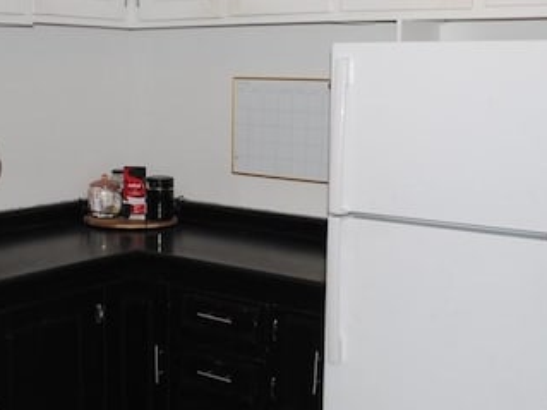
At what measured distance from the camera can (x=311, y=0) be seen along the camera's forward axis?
9.96 ft

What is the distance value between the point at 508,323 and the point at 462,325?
12cm

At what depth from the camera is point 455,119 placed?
91.9 inches

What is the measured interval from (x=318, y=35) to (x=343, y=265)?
116cm

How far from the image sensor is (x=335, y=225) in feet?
8.35

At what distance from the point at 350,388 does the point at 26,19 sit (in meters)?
1.71

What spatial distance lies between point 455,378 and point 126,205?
65.8 inches

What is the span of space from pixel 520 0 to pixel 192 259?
1359 mm

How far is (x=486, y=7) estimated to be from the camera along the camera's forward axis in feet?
8.91

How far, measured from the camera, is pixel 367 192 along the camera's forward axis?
249 centimetres

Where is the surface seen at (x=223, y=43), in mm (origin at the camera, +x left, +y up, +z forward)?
(208, 674, 3609)

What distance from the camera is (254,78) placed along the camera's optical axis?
139 inches

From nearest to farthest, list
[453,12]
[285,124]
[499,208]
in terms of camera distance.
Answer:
[499,208] < [453,12] < [285,124]

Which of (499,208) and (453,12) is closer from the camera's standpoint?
(499,208)

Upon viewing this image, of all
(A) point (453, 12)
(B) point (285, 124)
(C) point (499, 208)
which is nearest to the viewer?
(C) point (499, 208)

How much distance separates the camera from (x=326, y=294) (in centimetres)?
262

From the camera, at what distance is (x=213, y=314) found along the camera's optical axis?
3032 mm

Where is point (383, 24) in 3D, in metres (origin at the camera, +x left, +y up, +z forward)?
(-0.40, 0.66, 3.20)

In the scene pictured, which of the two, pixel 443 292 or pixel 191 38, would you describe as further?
pixel 191 38

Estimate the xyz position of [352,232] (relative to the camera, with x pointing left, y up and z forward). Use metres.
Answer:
(-0.22, -0.08, 2.53)

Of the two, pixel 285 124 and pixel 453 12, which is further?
pixel 285 124

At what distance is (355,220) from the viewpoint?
252cm

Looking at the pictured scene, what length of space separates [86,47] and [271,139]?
0.91m
